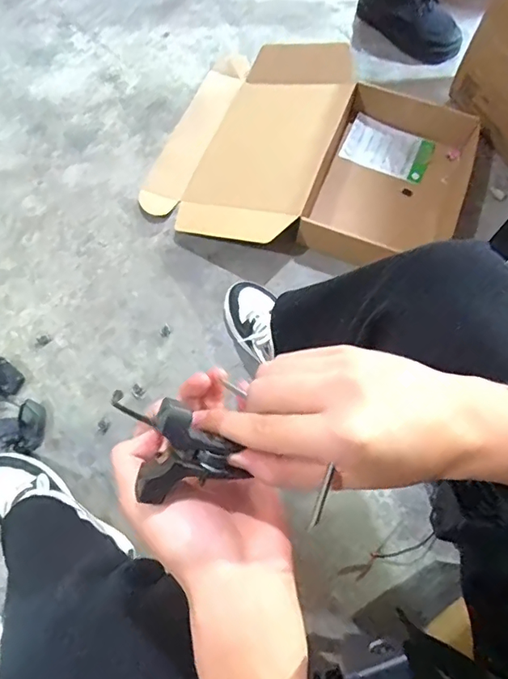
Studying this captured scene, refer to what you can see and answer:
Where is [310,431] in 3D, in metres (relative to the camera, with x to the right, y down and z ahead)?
(0.025, 0.041, 0.223)

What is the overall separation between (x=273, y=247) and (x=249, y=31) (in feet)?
2.07

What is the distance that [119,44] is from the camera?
1.15 metres

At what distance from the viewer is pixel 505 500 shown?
280 millimetres

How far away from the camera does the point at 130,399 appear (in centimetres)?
83.7

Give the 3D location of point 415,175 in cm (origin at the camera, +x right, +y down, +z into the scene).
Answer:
(34.0, -34.5, 104.1)

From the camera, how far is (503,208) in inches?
41.59

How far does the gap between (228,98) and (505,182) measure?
2.076 ft

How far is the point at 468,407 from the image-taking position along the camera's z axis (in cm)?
25.7

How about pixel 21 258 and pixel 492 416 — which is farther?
pixel 21 258

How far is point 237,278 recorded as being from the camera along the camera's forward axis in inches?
36.54

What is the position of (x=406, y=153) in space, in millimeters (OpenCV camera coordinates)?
(329, -401, 1068)

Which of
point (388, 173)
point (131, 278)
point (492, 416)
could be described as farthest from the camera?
point (388, 173)

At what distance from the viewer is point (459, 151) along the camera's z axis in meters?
1.04

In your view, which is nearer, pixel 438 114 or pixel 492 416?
pixel 492 416

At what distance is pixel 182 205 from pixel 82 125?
12.61 inches

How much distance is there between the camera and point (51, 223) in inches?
38.24

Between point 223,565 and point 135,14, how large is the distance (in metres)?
1.32

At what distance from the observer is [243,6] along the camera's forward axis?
119.6 centimetres

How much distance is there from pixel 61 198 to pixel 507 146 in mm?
930

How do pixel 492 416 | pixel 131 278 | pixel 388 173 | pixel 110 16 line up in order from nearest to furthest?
pixel 492 416
pixel 131 278
pixel 388 173
pixel 110 16

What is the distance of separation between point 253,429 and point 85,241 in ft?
2.71

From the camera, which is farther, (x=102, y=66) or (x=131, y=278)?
(x=102, y=66)
